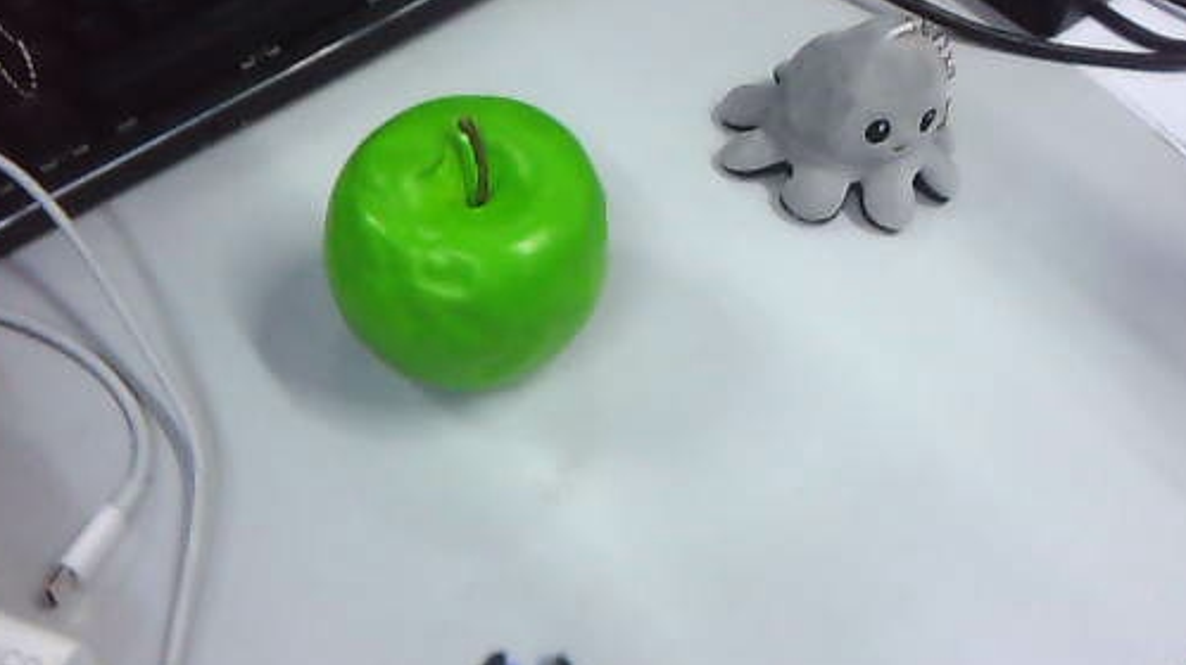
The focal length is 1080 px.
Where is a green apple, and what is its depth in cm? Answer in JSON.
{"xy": [467, 214], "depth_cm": 28.3}
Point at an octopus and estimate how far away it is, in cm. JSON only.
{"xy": [847, 115], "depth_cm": 37.5}
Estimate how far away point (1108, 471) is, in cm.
34.6
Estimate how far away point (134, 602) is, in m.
0.269
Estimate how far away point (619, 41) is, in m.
0.445
